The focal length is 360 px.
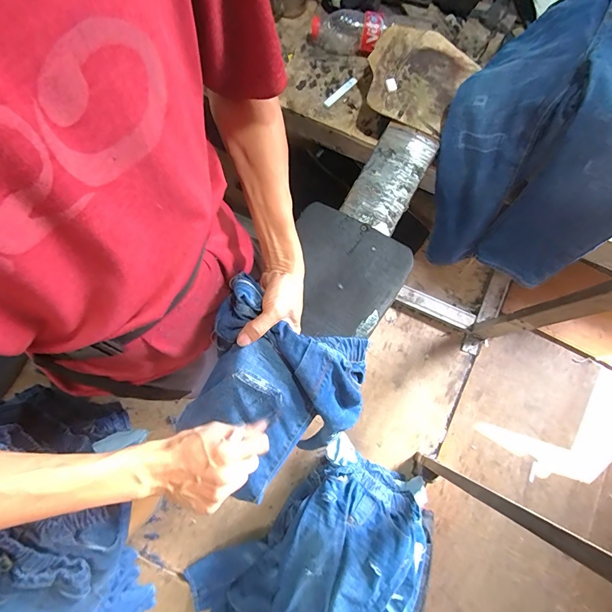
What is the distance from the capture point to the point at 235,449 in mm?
412

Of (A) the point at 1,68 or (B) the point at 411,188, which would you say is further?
(B) the point at 411,188

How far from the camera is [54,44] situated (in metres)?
0.178

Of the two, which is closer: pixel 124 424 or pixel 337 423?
pixel 337 423

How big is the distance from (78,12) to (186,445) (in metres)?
0.380

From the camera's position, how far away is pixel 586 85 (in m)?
0.454

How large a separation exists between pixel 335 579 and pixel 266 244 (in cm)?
104.5

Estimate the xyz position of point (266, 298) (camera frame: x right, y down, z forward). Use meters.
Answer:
(-0.052, -0.009, 0.462)

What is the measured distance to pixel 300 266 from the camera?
0.484m

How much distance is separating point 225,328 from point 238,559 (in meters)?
1.173

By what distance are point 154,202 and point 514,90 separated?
0.537m

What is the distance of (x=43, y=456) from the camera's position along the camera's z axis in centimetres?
35.9

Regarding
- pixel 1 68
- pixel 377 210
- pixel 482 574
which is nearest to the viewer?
pixel 1 68

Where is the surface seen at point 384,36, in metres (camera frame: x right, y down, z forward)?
(0.145, -0.500, 0.663)

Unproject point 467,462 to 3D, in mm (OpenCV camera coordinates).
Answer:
(622, 603, 1381)

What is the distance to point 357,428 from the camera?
4.550 feet

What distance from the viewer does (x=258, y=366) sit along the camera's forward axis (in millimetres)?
461

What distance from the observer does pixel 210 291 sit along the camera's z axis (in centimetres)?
46.1

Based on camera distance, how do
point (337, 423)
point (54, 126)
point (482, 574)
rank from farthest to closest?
point (482, 574) > point (337, 423) > point (54, 126)

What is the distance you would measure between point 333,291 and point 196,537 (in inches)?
50.56

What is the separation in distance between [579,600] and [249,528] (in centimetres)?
124.8

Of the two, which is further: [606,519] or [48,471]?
[606,519]

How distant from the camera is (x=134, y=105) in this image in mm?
232
